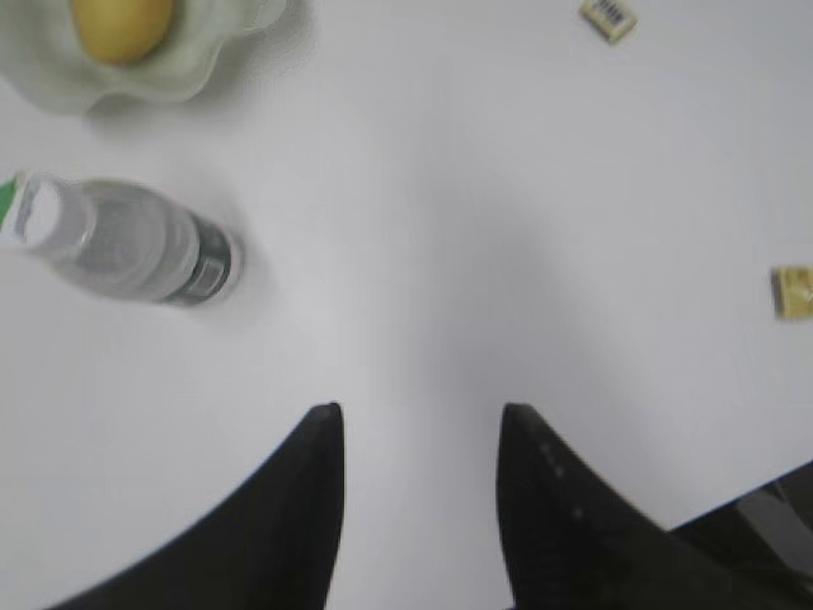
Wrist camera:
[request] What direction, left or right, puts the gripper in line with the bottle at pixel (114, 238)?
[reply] left
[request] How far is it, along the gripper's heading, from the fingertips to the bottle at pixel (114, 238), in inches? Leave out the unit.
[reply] 6.5
